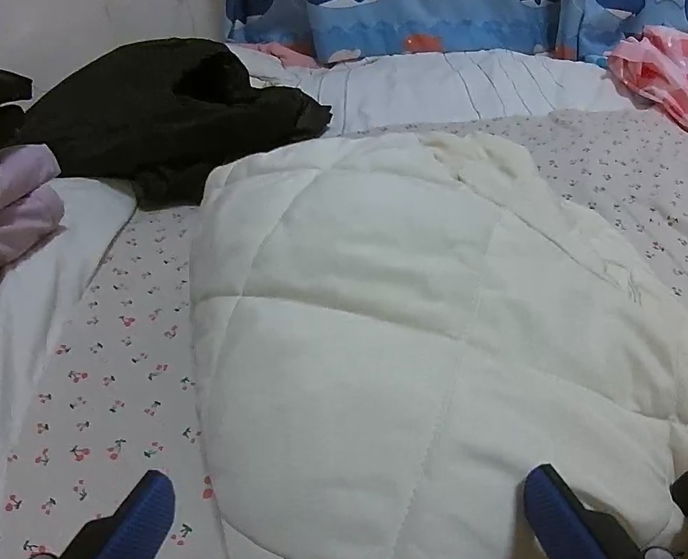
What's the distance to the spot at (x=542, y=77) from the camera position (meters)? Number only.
0.774
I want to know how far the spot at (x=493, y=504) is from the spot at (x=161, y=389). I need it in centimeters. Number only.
24.9
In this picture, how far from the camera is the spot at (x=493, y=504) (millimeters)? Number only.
101
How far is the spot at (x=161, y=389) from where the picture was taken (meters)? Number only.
0.280
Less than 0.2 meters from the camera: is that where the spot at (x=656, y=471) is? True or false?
true
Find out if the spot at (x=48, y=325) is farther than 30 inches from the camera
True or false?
false
